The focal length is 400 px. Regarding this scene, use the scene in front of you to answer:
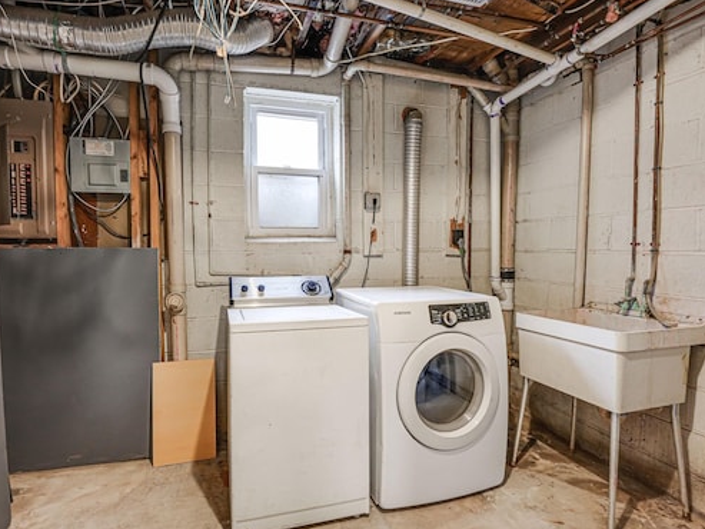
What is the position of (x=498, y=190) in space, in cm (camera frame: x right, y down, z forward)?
(100, -51, 284)

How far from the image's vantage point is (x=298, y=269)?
2524 millimetres

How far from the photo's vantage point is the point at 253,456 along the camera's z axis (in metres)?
1.57

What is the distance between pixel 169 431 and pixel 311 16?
2318mm

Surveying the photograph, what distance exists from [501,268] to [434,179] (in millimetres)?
786

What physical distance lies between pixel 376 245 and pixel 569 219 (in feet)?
3.81

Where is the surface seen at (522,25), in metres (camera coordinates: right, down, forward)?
(0.90, -1.28, 2.20)

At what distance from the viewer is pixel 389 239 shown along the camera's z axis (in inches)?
107

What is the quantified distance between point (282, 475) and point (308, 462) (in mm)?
114

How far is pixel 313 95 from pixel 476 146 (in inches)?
47.6

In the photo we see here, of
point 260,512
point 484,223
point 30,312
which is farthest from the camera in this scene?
point 484,223

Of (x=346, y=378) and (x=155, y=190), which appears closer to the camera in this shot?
(x=346, y=378)

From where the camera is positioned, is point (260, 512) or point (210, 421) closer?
point (260, 512)

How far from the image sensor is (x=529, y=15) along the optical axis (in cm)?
214

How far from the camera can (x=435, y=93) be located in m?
2.79

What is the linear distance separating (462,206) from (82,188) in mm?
2389

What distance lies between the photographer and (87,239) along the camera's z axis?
2.17 m

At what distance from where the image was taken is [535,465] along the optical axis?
2.22 meters

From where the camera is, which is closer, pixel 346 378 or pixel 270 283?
pixel 346 378

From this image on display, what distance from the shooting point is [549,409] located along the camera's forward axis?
2613mm

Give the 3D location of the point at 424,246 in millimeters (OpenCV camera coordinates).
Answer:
(482, -121, 2793)

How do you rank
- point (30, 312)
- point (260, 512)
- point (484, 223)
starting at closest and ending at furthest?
point (260, 512) < point (30, 312) < point (484, 223)

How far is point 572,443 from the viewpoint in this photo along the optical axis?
2.38m
